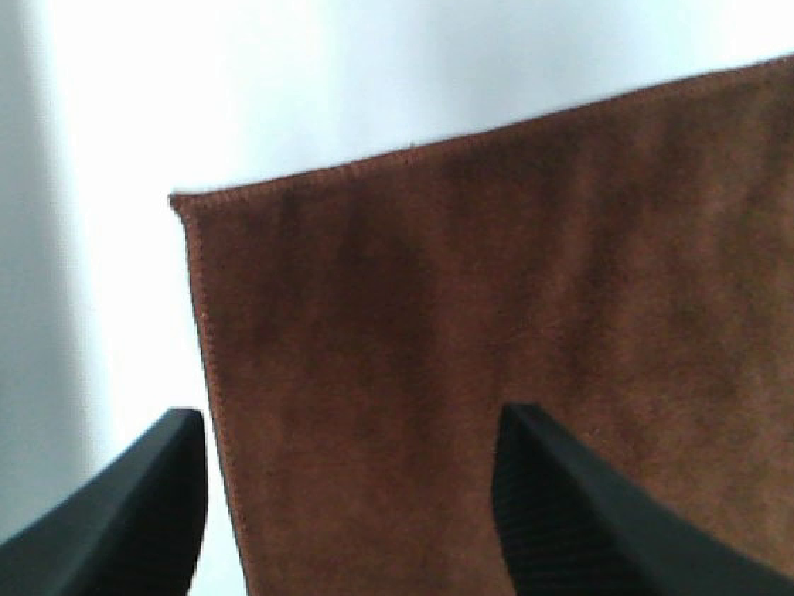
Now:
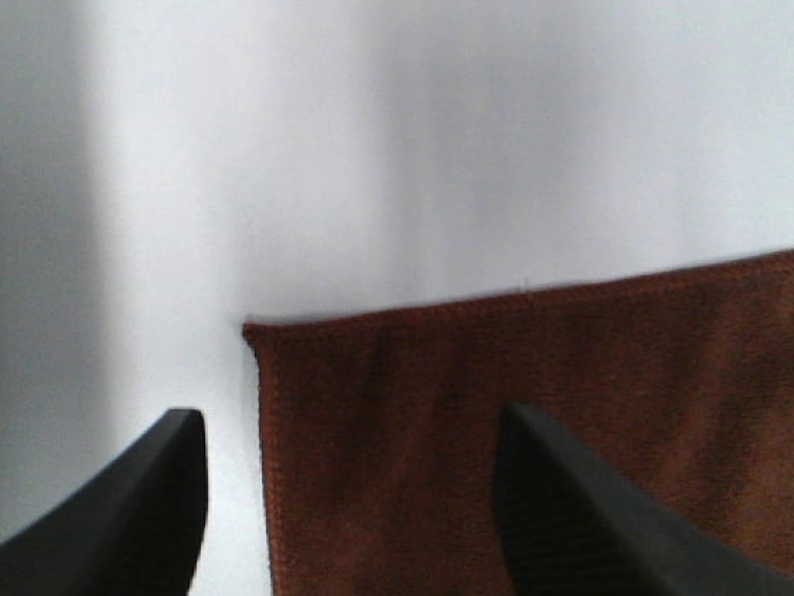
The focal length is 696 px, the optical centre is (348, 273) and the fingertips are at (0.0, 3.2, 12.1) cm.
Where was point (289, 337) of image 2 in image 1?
[209, 203]
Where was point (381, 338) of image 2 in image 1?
[288, 198]
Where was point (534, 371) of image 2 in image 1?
[423, 216]
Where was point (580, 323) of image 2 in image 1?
[461, 169]
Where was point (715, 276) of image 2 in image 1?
[577, 117]
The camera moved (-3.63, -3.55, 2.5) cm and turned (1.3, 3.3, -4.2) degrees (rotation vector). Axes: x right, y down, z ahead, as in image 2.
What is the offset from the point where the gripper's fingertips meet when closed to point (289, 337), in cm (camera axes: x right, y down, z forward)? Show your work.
Match in image 1: (209, 203)
Lens distortion: small
With the camera's turn undone = (209, 203) rotated by (-1.3, -3.3, 4.2) degrees = (172, 207)
Disparity in y = 207 - 337 = -130 px
Pixels from centre = 207 - 273 = -66 px
Depth = (focal length · move down - pixels from centre · move ahead) / disparity = (696 · (-3.55) - (-66) · 2.5) / (-130) = (-2470.8 - (-165)) / (-130) = -2305.8 / (-130) = 17.7 cm
Right of the camera = (x - centre x) · depth / focal length = (289 - 348) · 17.7 / 696 = -1.5 cm
Down from the camera = (y - centre y) · depth / focal length = (337 - 273) · 17.7 / 696 = 1.6 cm
From the fingertips = (right, down, depth) - fingertips = (-1.5, 1.6, 17.7) - (0.0, 3.2, 12.1) = (-1.5, -1.6, 5.6) cm
Is that point where the fingertips would close? no
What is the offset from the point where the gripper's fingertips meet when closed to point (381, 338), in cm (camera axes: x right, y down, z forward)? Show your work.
Match in image 1: (288, 198)
Lens distortion: small
With the camera's turn undone = (288, 198) rotated by (-1.3, -3.3, 4.2) degrees = (253, 208)
Disparity in y = 208 - 338 = -130 px
Pixels from centre = 208 - 273 = -65 px
Depth = (focal length · move down - pixels from centre · move ahead) / disparity = (696 · (-3.55) - (-65) · 2.5) / (-130) = (-2470.8 - (-162.5)) / (-130) = -2308.3 / (-130) = 17.8 cm
Right of the camera = (x - centre x) · depth / focal length = (381 - 348) · 17.8 / 696 = 0.8 cm
Down from the camera = (y - centre y) · depth / focal length = (338 - 273) · 17.8 / 696 = 1.7 cm
From the fingertips = (right, down, depth) - fingertips = (0.8, 1.7, 17.8) - (0.0, 3.2, 12.1) = (0.8, -1.5, 5.7) cm
Is that point where the fingertips would close? no
